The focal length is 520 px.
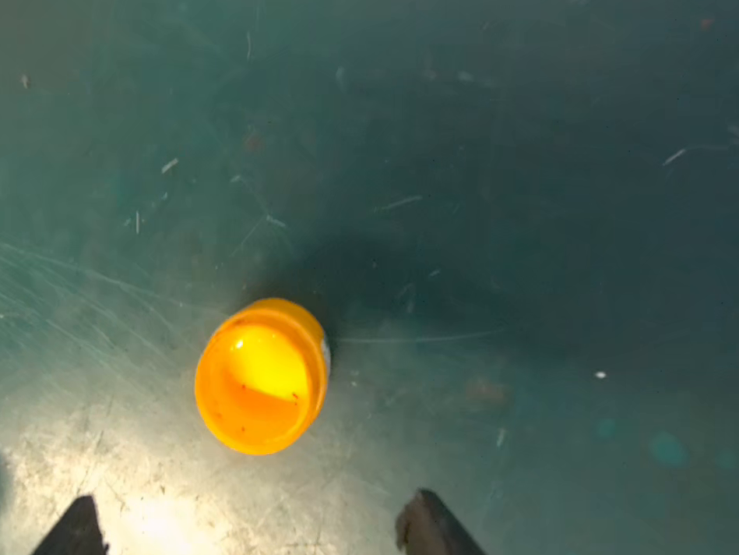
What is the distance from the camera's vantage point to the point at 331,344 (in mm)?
162

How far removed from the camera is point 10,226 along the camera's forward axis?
15.7 centimetres

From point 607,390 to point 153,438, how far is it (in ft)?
0.437

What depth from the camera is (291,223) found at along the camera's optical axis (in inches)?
6.28

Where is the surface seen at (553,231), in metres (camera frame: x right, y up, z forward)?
(0.048, 0.013, 0.161)

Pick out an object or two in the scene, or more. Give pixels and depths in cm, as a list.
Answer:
- green mat (546, 37): 15.7 cm

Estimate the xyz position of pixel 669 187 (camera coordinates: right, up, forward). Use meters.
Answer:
(0.076, 0.023, 0.161)

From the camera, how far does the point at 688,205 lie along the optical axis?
161 millimetres

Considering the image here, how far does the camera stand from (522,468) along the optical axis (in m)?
0.165

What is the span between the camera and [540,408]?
0.164m

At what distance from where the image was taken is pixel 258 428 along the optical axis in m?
0.133

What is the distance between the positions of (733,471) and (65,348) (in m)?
0.193

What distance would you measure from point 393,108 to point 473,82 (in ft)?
0.075

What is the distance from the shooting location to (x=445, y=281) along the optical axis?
0.161 meters

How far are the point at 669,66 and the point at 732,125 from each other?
0.021 m
